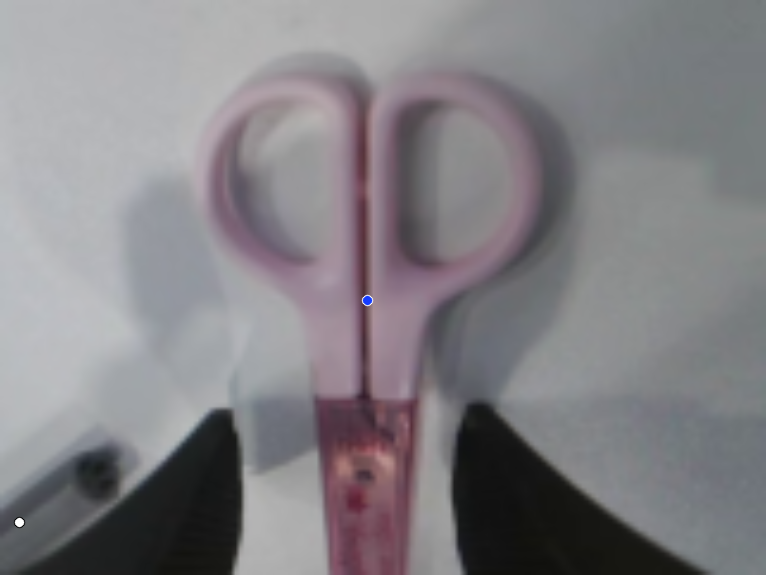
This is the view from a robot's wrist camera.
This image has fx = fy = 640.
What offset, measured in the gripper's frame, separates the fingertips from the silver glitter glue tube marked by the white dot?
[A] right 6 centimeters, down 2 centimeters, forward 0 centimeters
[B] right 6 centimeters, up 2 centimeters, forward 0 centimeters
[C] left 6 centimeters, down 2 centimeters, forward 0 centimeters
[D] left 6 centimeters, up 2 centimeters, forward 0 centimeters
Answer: C
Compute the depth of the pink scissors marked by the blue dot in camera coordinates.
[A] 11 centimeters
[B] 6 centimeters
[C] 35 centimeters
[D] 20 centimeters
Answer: A
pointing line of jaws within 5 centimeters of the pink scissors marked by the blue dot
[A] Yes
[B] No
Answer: A
